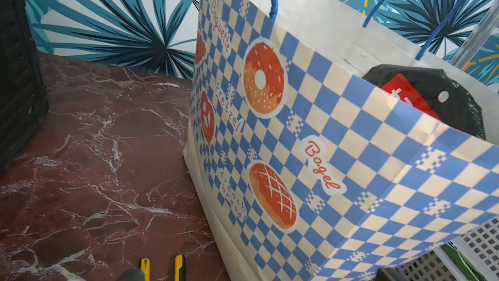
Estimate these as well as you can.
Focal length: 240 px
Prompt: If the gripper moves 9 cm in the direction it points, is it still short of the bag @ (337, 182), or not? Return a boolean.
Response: False

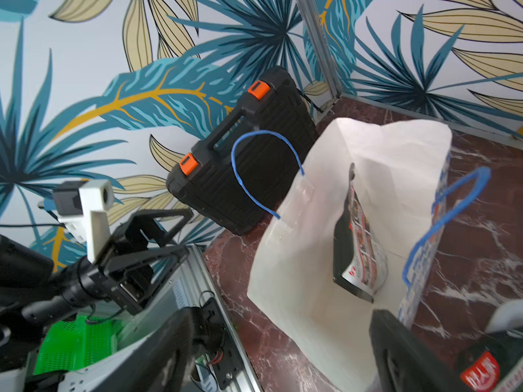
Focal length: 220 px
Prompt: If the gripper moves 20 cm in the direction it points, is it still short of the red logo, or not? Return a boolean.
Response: False

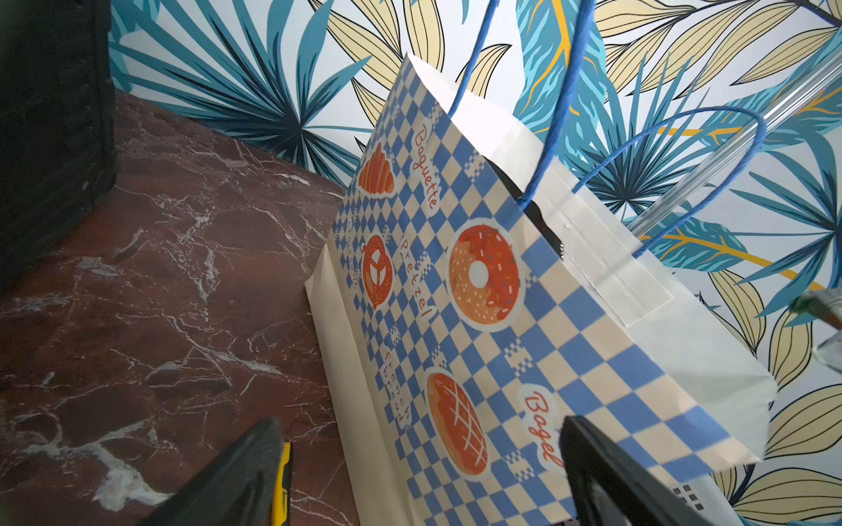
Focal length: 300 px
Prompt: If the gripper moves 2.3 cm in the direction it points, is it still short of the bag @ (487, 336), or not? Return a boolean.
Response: True

